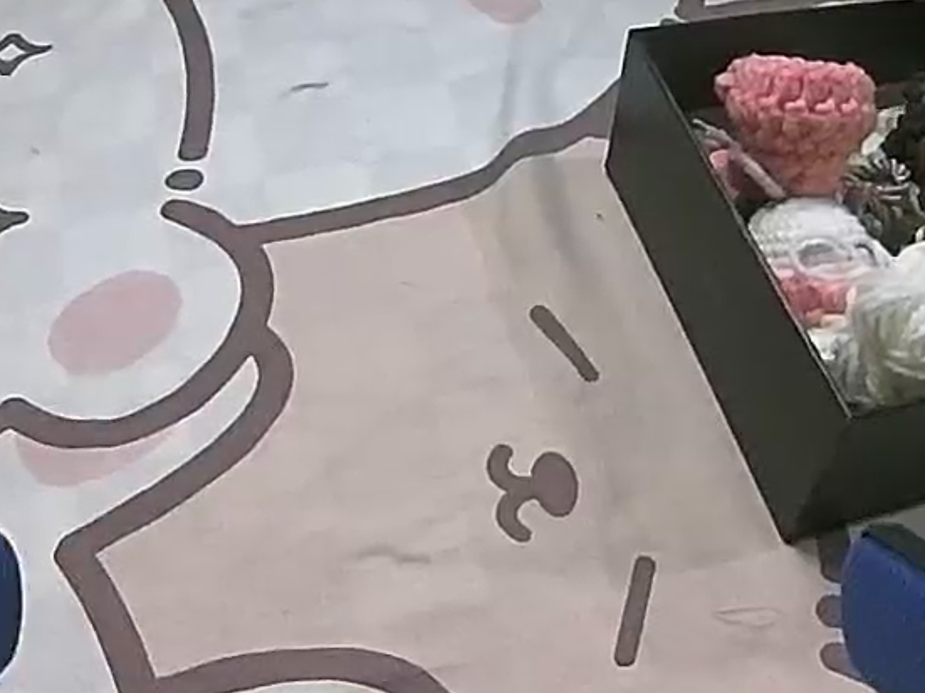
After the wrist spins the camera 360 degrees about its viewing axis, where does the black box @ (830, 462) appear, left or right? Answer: right
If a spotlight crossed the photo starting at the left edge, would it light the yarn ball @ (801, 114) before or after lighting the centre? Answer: after
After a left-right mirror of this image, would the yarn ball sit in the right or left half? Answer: left
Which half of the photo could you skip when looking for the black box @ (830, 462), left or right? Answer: left
